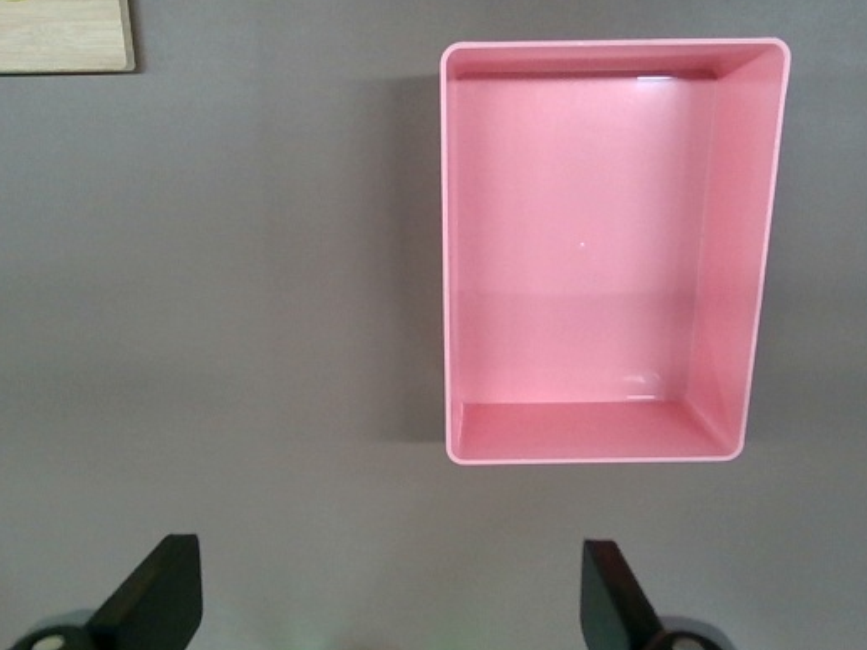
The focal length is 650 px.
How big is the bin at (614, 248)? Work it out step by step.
True size ≈ 32.0 cm
Edges: (614, 40), (619, 461)
Size in pixels = sqrt((619 - 614)^2 + (461 - 40)^2) = 421 px
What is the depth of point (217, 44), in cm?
53.3
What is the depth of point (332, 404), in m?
0.62
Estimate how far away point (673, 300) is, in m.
0.59
